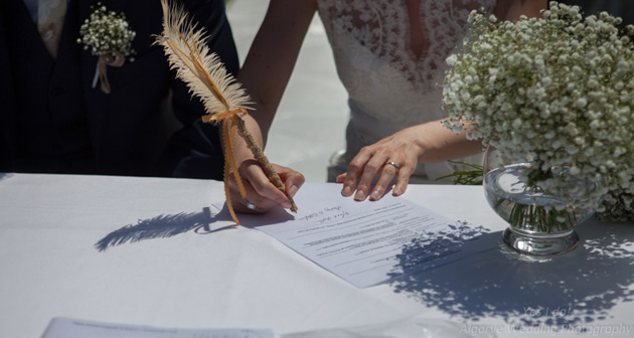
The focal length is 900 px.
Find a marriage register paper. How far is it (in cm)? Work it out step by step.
Position in the image: (367, 235)
Endpoints: (239, 217), (494, 245)
Apparent size = sqrt((494 - 239)**2 + (245 - 217)**2) = 257 px
Actual size ~ 32.8 cm
Depth = focal length * actual size / apparent size = 900 * 32.8 / 257 = 114.9 cm
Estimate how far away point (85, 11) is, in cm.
167.8
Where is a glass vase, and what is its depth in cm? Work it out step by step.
Position in the image: (536, 205)
Endpoints: (483, 170), (578, 235)
Apparent size = sqrt((578 - 483)**2 + (235 - 170)**2) = 115 px
Actual size ~ 13.5 cm
Depth = focal length * actual size / apparent size = 900 * 13.5 / 115 = 105.7 cm
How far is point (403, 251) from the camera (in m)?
1.101
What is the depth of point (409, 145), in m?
1.341
